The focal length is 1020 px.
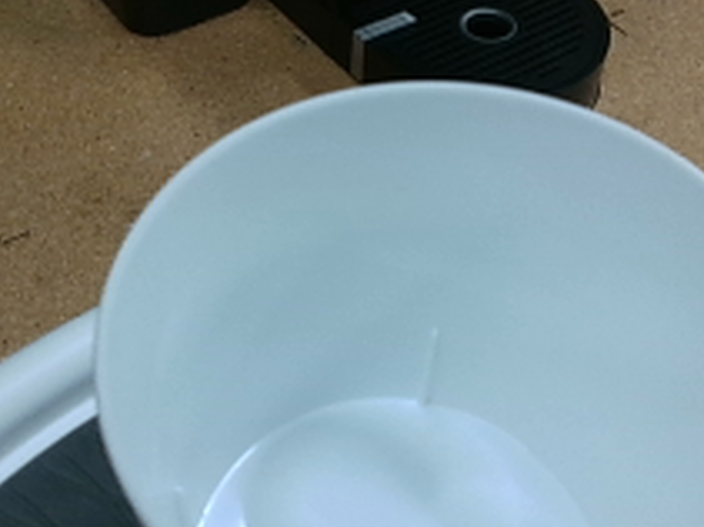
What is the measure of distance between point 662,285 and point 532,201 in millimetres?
19

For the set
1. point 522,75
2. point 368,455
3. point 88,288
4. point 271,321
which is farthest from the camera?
point 522,75

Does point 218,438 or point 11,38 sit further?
point 11,38

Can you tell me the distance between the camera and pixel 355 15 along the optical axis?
510 mm

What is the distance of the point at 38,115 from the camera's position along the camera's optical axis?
499mm

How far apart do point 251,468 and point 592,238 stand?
0.069 metres

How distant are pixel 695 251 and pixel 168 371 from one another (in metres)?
0.065

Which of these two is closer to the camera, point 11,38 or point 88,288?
point 88,288

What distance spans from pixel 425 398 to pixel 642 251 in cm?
5.6

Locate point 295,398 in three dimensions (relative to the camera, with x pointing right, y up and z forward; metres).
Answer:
(-0.009, -0.022, 0.167)

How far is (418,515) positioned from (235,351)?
0.140ft

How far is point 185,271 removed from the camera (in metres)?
0.122

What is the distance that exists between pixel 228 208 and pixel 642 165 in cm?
4.9

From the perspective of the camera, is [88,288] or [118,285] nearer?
[118,285]

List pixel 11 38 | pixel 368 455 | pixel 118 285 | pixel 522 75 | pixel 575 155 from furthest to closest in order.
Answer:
pixel 11 38, pixel 522 75, pixel 368 455, pixel 575 155, pixel 118 285

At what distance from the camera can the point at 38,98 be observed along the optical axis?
1.663 feet

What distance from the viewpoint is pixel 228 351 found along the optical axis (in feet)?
0.472

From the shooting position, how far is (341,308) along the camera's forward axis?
0.506 ft

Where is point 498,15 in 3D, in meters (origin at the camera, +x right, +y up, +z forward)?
(0.073, 0.124, 0.514)

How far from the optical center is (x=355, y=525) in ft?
0.534

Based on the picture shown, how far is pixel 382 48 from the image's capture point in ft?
1.623

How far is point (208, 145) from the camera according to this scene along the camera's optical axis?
0.489 m

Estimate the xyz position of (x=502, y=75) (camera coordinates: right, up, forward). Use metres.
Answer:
(0.070, 0.089, 0.484)
